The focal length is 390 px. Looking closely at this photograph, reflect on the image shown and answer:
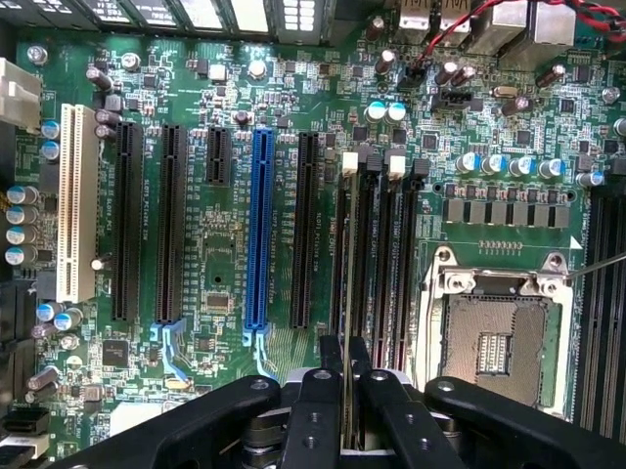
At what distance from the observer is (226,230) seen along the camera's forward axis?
0.598ft

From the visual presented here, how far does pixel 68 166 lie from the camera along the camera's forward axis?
16.3 centimetres

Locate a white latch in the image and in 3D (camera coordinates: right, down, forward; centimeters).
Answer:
(349,162), at (1.6, -3.3, 16.4)

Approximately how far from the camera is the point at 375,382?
4.31 inches

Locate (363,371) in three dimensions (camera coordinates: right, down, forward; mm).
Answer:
(16, 43, 123)

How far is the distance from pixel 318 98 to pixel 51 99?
0.124 m

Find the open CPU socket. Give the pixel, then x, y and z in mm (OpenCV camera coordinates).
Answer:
(494, 337), at (89, 48, 187)

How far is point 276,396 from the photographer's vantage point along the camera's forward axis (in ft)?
0.335

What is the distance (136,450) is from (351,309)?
0.121 metres

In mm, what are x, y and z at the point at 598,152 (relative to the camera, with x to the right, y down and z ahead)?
(140, -42, 186)

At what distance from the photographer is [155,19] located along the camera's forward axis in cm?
16.6

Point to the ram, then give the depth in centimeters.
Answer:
(345, 292), 18.3 centimeters

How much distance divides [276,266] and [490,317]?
10.7 cm

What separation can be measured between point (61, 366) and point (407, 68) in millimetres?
212

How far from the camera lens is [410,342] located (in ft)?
0.610

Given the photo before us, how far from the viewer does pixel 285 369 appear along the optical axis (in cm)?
18.6

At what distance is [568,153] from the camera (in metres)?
0.186
